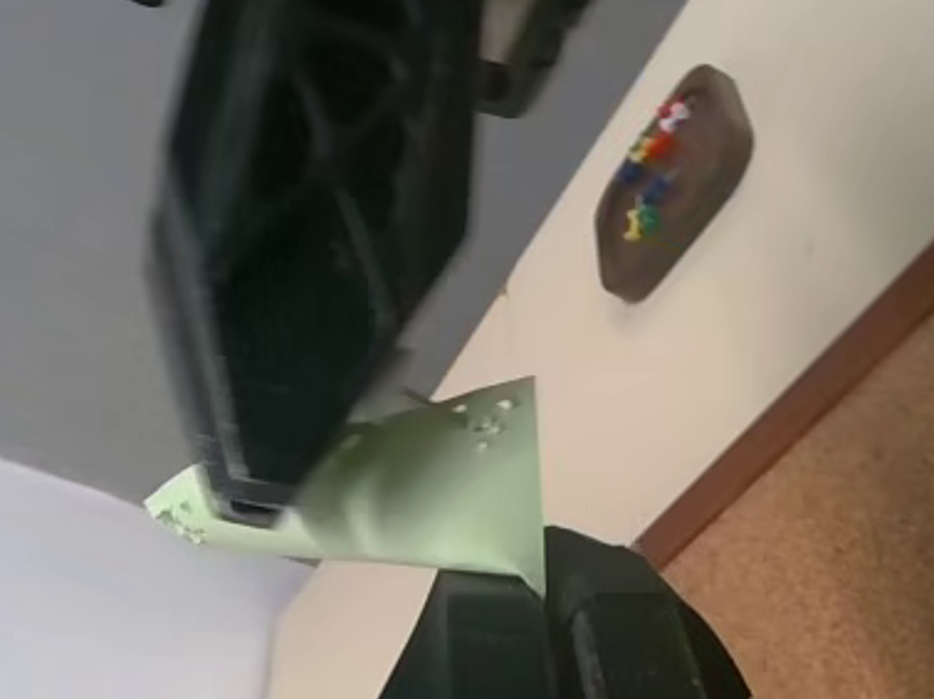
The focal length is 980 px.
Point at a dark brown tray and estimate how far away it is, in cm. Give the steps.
Pixel: (712, 142)
Edge pixels: (604, 284), (735, 93)
Size in pixels = √((735 - 604)² + (284 - 93)²) = 232 px
True size ≈ 9.4 cm
Distance from the camera = focal length × true size / size in pixels = 980 × 9.4 / 232 = 39.7 cm
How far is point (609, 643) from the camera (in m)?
0.070
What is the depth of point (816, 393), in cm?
26.6
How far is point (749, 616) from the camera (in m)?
0.259
